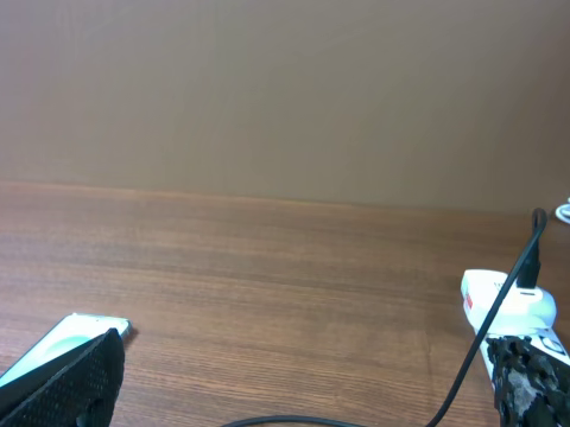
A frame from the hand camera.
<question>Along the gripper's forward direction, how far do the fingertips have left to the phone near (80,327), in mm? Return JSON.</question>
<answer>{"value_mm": 201}</answer>
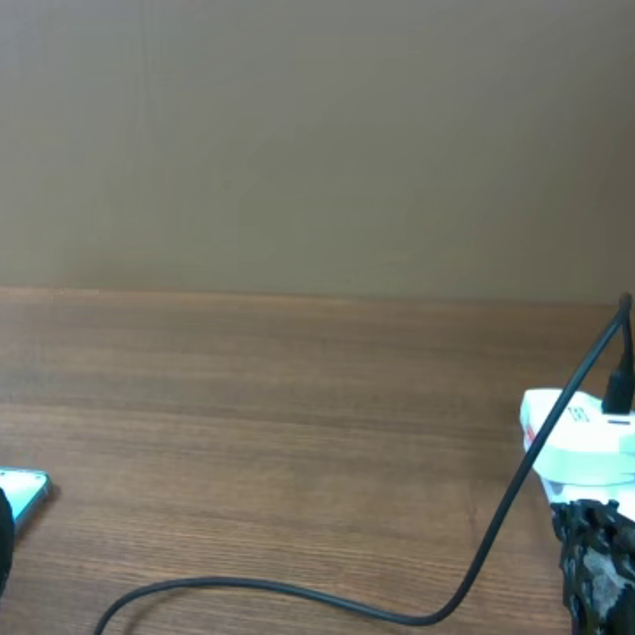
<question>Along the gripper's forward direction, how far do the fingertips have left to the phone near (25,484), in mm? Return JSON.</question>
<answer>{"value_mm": 208}</answer>
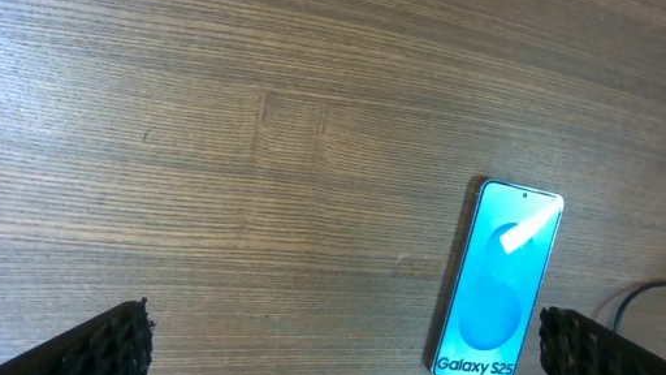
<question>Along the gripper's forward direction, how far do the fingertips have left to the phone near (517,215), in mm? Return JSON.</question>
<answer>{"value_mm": 183}</answer>
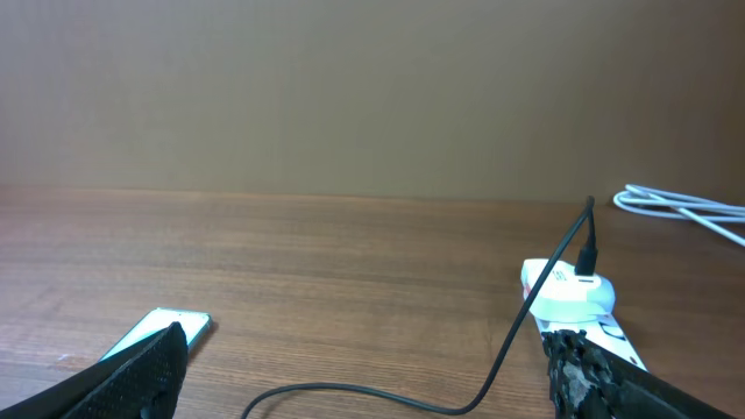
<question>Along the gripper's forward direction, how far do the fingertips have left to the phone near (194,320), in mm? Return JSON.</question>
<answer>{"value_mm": 209}</answer>
